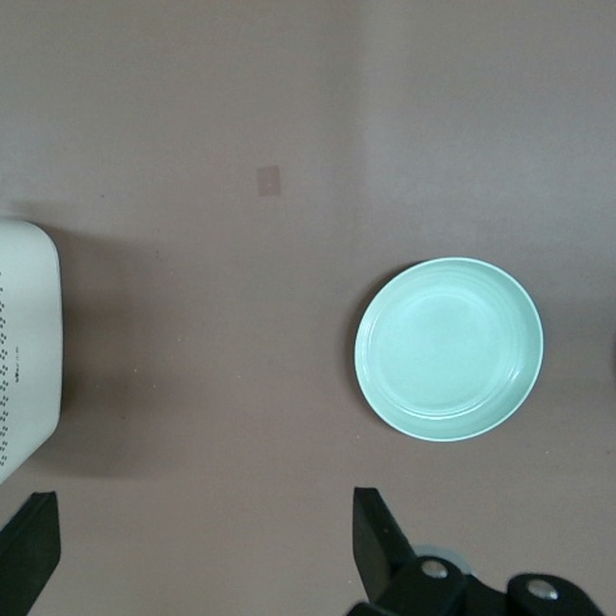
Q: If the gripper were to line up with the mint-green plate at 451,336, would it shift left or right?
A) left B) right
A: B
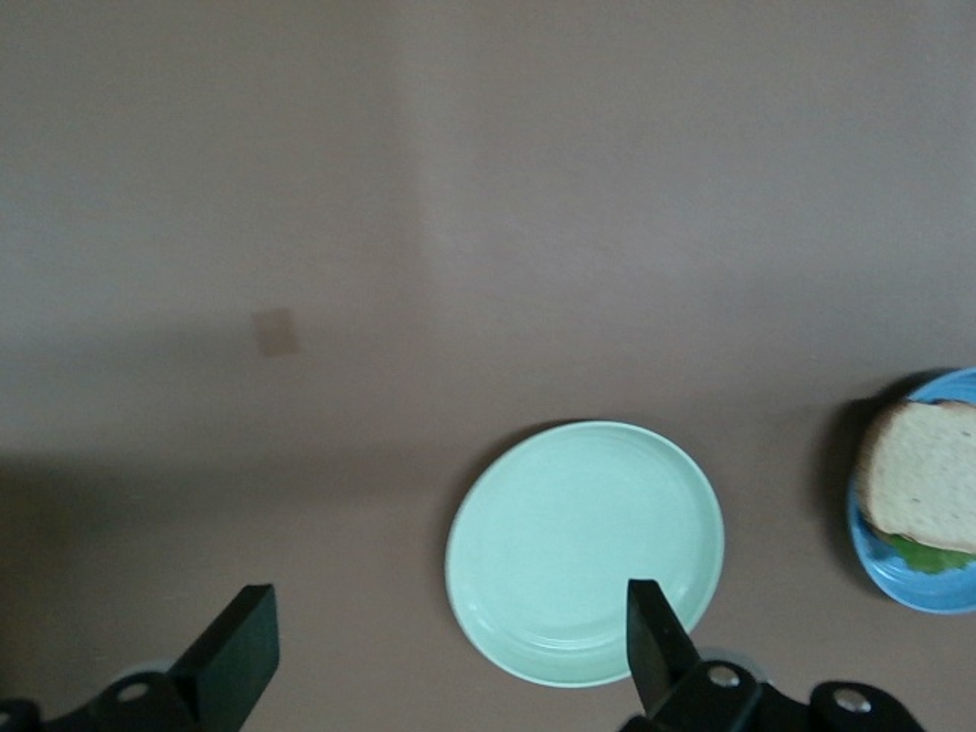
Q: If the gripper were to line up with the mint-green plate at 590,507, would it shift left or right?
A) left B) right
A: B
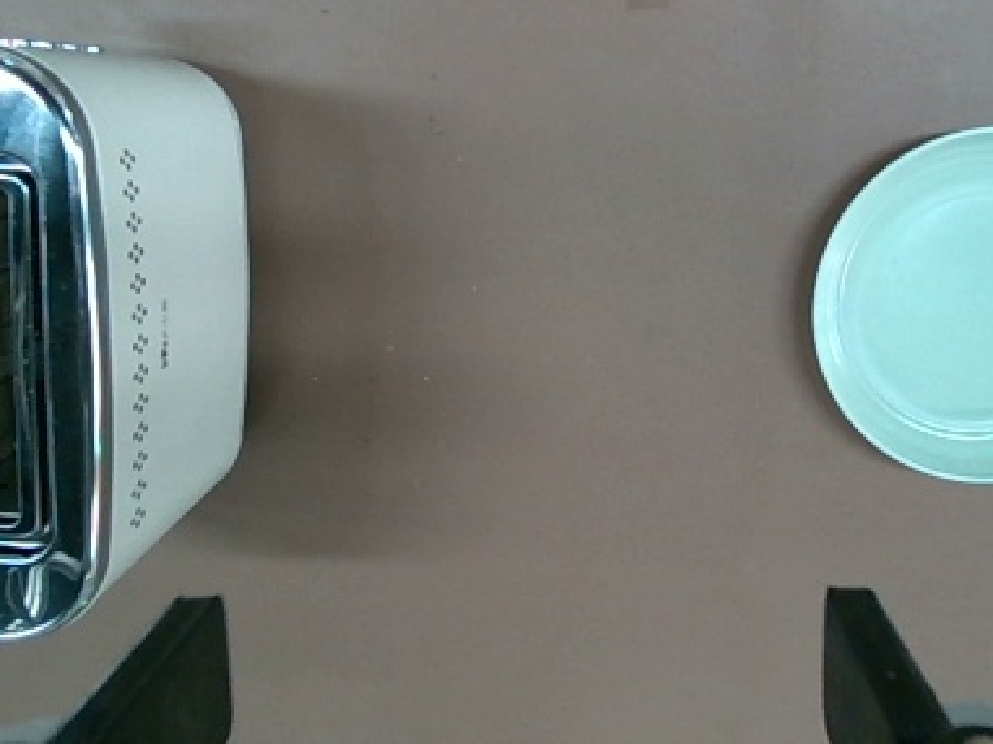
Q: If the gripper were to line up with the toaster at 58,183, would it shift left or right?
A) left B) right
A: A
